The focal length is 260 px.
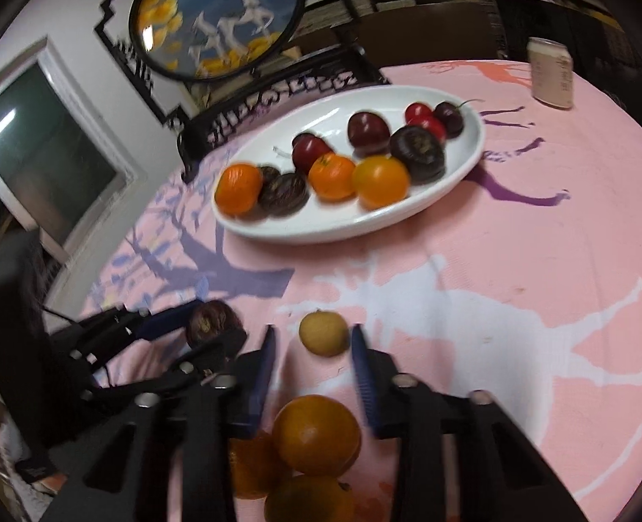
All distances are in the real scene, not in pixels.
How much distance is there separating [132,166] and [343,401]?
4.676ft

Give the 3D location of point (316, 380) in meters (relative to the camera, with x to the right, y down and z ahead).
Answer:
(-0.002, 0.062, 0.126)

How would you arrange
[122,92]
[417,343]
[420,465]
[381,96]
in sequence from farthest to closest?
[122,92], [381,96], [417,343], [420,465]

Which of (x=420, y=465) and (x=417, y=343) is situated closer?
(x=420, y=465)

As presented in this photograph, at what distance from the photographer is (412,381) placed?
0.076 m

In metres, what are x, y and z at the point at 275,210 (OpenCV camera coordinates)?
(-0.036, -0.040, 0.199)

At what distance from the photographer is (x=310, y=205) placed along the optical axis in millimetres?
202

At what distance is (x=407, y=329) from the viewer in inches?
4.88

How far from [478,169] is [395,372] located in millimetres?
169

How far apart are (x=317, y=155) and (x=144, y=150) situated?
4.248 ft

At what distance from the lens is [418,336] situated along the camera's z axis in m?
0.119

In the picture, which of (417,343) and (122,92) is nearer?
(417,343)

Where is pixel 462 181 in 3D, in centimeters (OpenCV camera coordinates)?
(10.6, -6.0, 16.8)

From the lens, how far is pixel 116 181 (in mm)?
992

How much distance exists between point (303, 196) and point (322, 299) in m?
0.088

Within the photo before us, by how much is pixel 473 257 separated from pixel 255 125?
462 mm

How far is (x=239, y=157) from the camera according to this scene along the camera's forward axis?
274 millimetres

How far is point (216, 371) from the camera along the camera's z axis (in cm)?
12.7

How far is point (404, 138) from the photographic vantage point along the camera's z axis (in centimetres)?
15.9

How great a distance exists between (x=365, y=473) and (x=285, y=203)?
0.601 ft

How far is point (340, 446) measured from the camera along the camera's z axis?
80 millimetres

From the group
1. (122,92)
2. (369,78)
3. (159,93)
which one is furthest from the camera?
(159,93)

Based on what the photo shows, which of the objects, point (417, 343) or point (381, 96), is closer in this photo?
point (417, 343)
